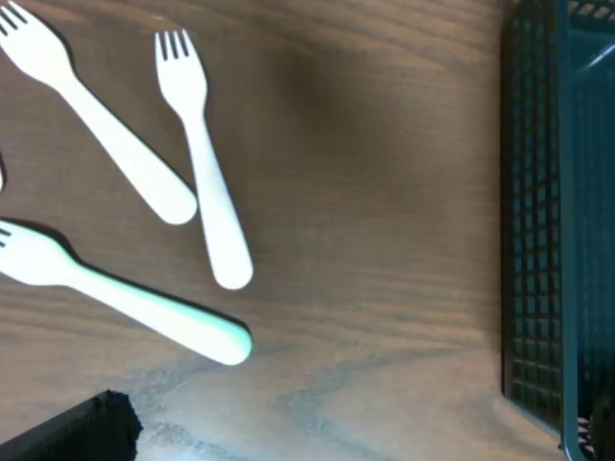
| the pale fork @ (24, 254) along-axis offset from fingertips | 6.1 in |
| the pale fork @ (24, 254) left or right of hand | Left |
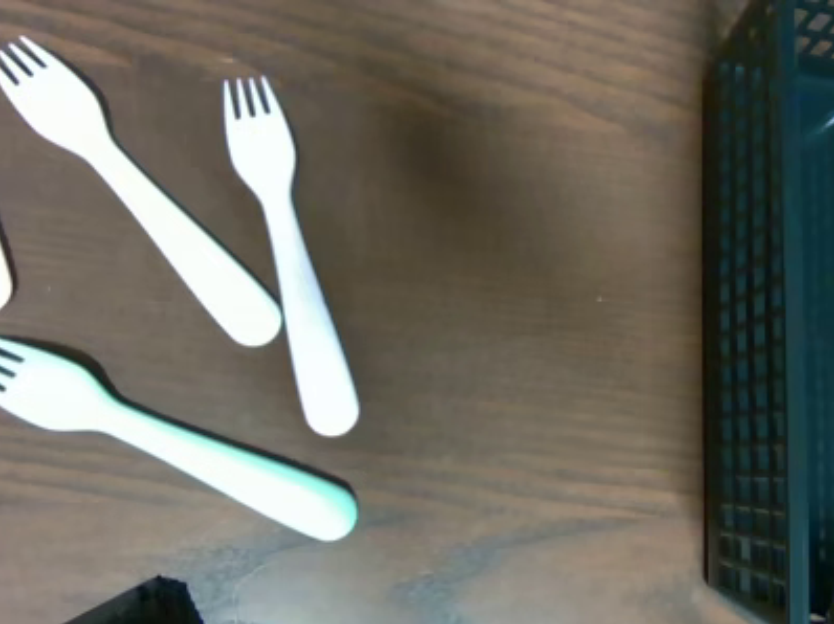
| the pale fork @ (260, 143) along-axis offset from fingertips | 9.0 in |
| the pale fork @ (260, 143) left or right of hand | Left |
